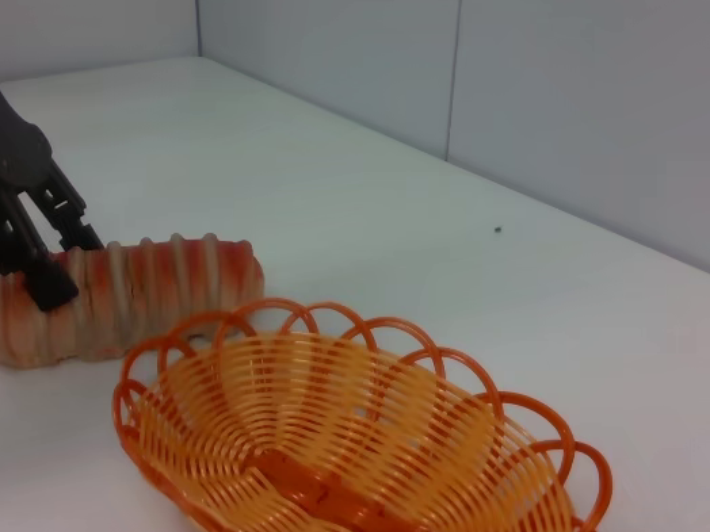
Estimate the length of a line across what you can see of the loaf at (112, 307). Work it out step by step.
Real size ≈ 5.4 cm
Endpoints: (105, 248), (119, 356)
Size in pixels = √((119 - 105)² + (356 - 248)²) = 109 px
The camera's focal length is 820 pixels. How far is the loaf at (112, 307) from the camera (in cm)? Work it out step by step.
Distance from the camera = focal length × real size / size in pixels = 820 × 5.4 / 109 = 40.6 cm
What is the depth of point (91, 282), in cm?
39.4
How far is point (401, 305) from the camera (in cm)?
43.7
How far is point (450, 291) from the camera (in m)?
0.450
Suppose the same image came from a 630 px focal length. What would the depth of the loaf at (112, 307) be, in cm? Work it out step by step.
Distance from the camera = focal length × real size / size in pixels = 630 × 5.4 / 109 = 31.2 cm
